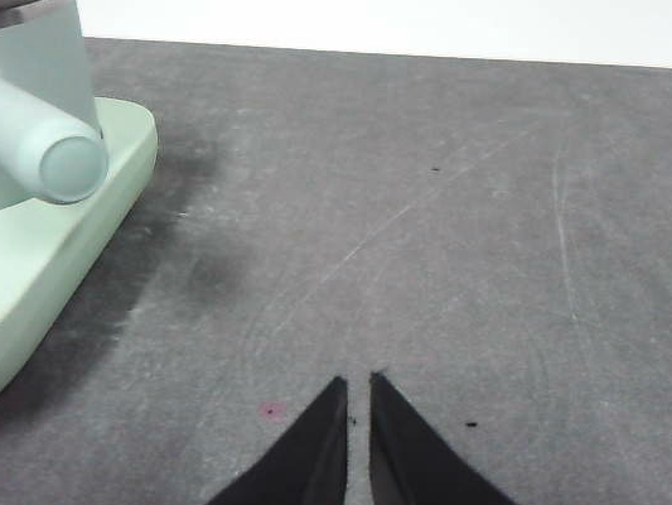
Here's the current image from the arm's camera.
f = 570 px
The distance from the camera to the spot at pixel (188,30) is 68.2 centimeters.
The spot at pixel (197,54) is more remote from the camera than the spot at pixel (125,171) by 32.6 centimeters.
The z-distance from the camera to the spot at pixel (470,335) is 29.6 centimeters.
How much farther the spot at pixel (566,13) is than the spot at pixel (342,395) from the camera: 52.8 centimeters.
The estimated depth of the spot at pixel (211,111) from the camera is 52.3 centimeters.
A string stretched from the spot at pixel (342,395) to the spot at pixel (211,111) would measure 45.7 centimeters.
